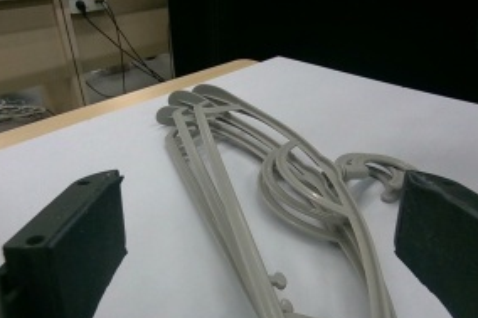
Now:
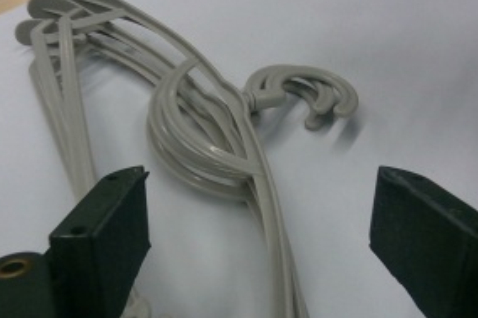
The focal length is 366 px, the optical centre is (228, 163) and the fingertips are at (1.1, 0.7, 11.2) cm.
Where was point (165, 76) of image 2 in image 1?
[273, 151]
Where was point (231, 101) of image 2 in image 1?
[327, 170]
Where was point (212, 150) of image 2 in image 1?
[315, 196]
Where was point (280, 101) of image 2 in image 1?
[364, 174]
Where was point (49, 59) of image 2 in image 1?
[188, 132]
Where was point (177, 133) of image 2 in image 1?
[284, 185]
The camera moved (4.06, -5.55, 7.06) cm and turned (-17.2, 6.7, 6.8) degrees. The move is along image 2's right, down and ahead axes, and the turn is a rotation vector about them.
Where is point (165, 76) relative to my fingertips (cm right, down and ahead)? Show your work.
In image 1: (273, 151)
Lens distortion: small
Without the rotation = (273, 151) rotated by (17.2, -6.7, -6.8) degrees = (223, 34)
Shift in x = 223 - 165 = 58 px
Pixels from centre = 223 - 228 = -5 px
Depth = (focal length · move right - pixels from centre · move ahead) / shift = (366 · 4.06 - (-5) · 7.06) / 58 = (1485.96 - (-35.3)) / 58 = 1521.26 / 58 = 26.2 cm
Right of the camera = (x - centre x) · depth / focal length = (165 - 228) · 26.2 / 366 = -4.5 cm
Down from the camera = (y - centre y) · depth / focal length = (76 - 163) · 26.2 / 366 = -6.2 cm
From the fingertips = (right, down, depth) - fingertips = (-4.5, -6.2, 26.2) - (1.1, 0.7, 11.2) = (-5.6, -6.9, 15.0) cm
Between the fingers? no
